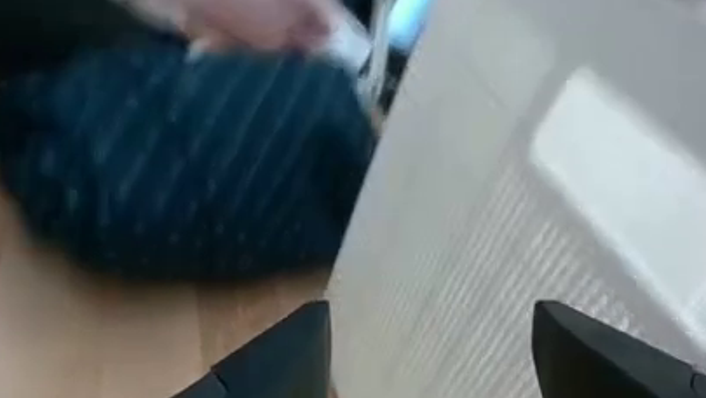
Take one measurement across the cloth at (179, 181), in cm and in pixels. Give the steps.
Actual span ≈ 11.5 cm
Edges: (179, 44), (179, 278)
Apparent span = 278 − 44 = 234 px
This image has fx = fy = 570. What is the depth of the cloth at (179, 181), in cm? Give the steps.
Distance = focal length × actual span / apparent span = 570 × 11.5 / 234 = 28.0 cm
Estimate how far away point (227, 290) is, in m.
0.301
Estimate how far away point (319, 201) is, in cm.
29.9
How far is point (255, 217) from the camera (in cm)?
27.4
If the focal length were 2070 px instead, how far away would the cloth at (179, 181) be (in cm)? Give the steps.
Distance = focal length × actual span / apparent span = 2070 × 11.5 / 234 = 101.7 cm
